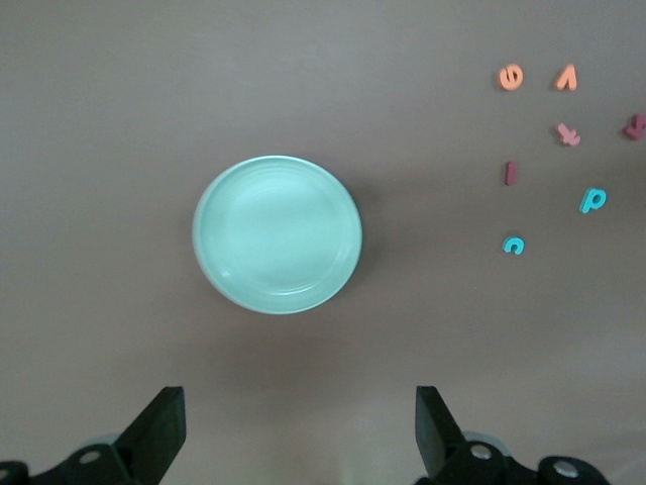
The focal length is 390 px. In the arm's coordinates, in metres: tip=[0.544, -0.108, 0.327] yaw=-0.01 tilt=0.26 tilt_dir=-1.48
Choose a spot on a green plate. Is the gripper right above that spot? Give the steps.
Green plate: at (277, 222)
Going straight down, the gripper lands at: (310, 206)
Error right in the image: about -0.041 m
Error up in the image: about -0.018 m
Image right, in the arm's axes = (cos(yaw), sin(yaw)) = (cos(-0.01), sin(-0.01)) = (1.000, -0.010)
Image up, in the arm's axes = (-sin(yaw), cos(yaw)) = (0.010, 1.000)
Move = error right * image right + error up * image up = -0.041 * (1.000, -0.010) + (-0.018) * (0.010, 1.000) = (-0.041, -0.018) m
New position = tip + move = (0.544, -0.108) + (-0.041, -0.018) = (0.503, -0.126) m
Distance to move = sqrt((-0.041)^2 + (-0.018)^2) = 0.045 m
Lined up (within 0.02 m)? 0.045 >= 0.02, so no
